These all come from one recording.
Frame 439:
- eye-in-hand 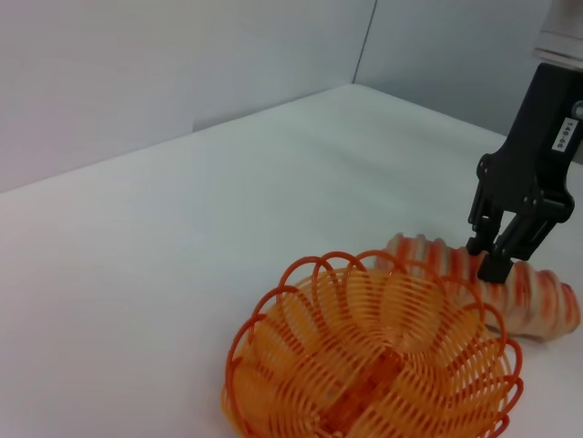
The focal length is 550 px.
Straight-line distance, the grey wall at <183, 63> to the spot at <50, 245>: 22.4 cm.
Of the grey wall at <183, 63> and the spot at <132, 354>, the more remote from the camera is the grey wall at <183, 63>.
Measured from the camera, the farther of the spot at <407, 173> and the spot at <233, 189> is the spot at <407, 173>.
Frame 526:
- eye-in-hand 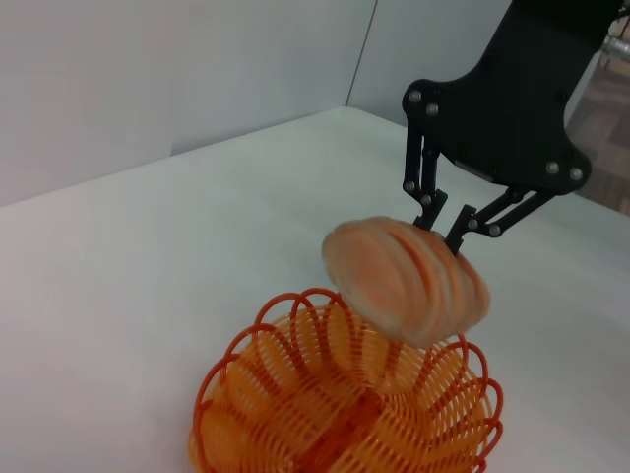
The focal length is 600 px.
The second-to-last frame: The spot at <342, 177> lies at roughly 55.7 cm from the camera.
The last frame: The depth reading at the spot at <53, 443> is 28.2 cm.
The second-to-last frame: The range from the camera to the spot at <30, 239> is 37.6 cm.
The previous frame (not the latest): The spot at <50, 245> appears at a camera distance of 37.4 cm.
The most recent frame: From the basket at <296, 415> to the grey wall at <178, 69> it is 34.1 cm.
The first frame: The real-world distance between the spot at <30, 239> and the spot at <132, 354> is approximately 12.7 cm.
